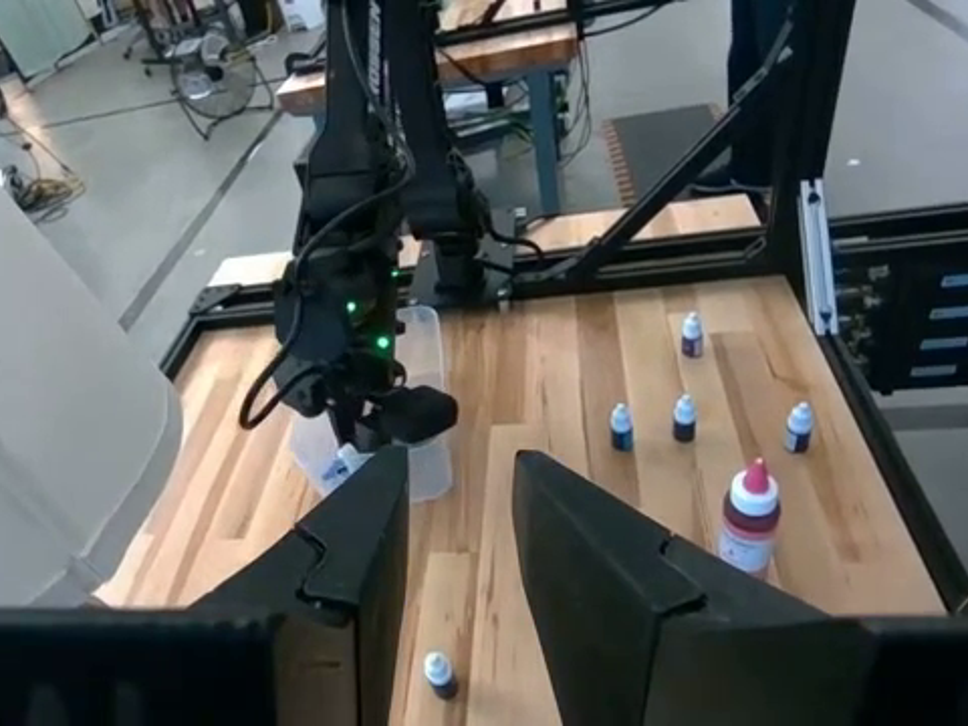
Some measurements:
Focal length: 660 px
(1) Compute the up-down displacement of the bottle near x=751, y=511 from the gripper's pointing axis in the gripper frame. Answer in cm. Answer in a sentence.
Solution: In the wrist camera image, the vertical offset of the bottle near x=751, y=511 from the gripper's pointing line is 18.0cm down.
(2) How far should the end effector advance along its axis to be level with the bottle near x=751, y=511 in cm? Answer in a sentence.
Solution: In the pointing direction, the distance still to close between the jaws and the bottle near x=751, y=511 is 27.7cm.
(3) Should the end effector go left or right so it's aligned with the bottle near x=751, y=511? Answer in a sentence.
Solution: Relative to my fingers, the bottle near x=751, y=511 is on my right.
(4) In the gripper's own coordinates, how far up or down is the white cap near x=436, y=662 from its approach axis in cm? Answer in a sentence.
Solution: In the gripper frame, the vertical correction needed to align with the white cap near x=436, y=662 is 28.8cm down.
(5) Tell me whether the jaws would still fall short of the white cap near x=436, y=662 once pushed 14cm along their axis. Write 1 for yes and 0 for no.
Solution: 1
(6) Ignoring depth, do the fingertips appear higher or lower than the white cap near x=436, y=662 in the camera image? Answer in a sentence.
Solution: The fingertips are higher in the camera image.
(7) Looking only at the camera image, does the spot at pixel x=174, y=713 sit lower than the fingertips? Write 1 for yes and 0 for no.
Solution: 1.
